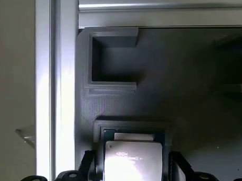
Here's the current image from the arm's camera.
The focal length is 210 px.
**Measure the spot at pixel (185, 43) to the cpu at pixel (132, 168), straight line.**
10.2 centimetres.

**I'd like the distance from the camera to the spot at pixel (47, 109).**
17.0 centimetres.

**Estimate how far from the lens the cpu at pixel (132, 168) is.**
14.9 centimetres.

**depth check: the spot at pixel (7, 54) vs the spot at pixel (185, 43), which is farther**
The spot at pixel (7, 54).

**What is the Euclidean distance between the spot at pixel (47, 109) and the spot at pixel (194, 95)?**
11.8 centimetres.

**Camera distance of the spot at pixel (111, 64)?**
16.2 centimetres.

**Estimate the true distance between the spot at pixel (153, 60) and the spot at pixel (111, 64).**
3.2 centimetres.

**Checking: how far is the spot at pixel (194, 95) from my camera right now?**
16.2 centimetres.

